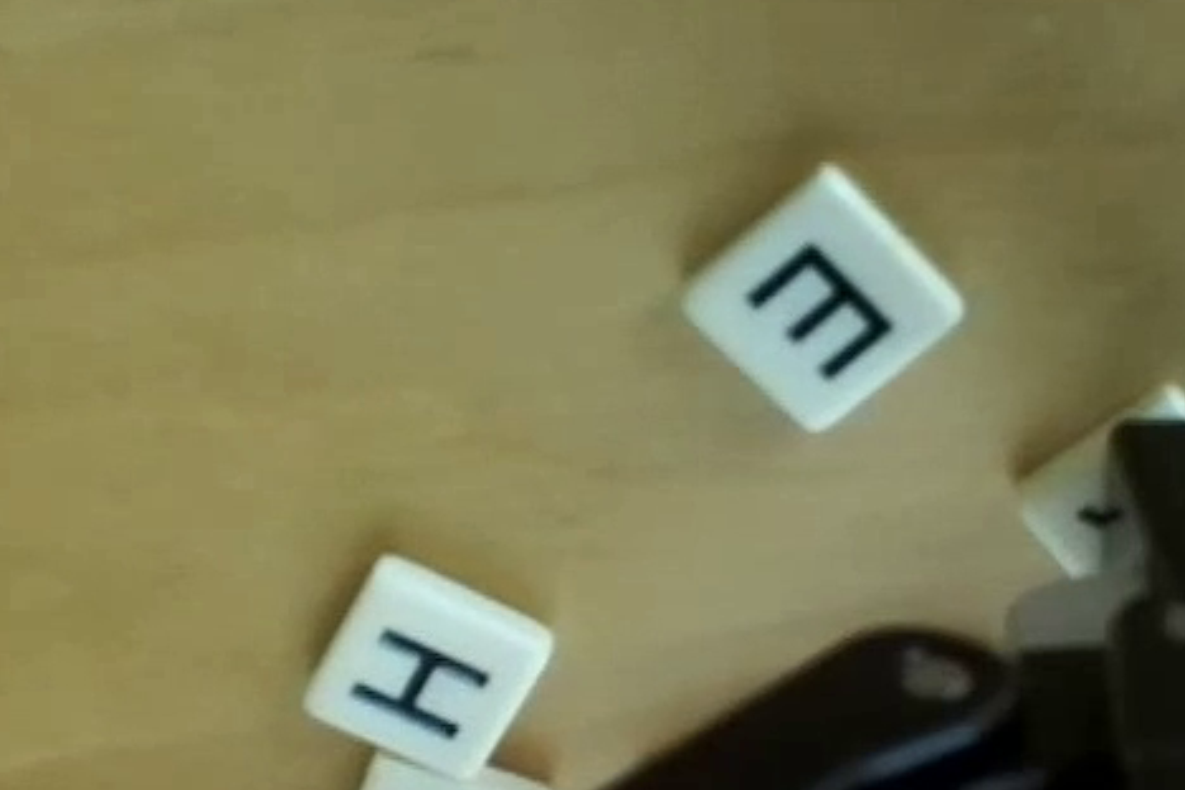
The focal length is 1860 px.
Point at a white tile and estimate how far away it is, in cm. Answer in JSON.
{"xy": [821, 302], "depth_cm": 16.5}
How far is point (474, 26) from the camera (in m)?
0.16
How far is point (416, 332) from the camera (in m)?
0.17
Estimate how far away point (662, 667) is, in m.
0.19
